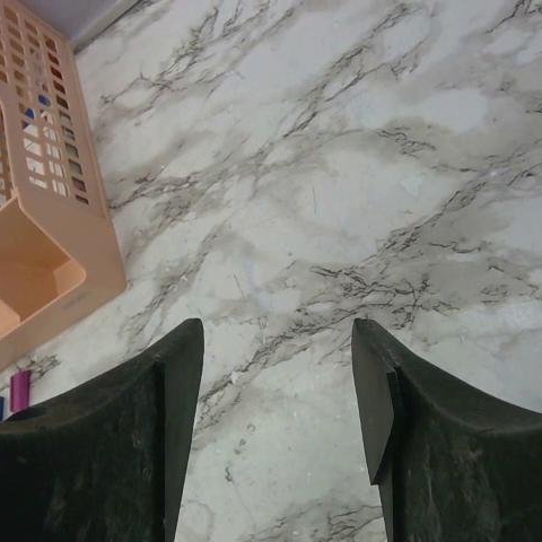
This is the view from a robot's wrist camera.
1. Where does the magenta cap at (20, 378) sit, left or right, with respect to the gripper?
left
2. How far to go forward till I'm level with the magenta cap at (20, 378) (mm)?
104
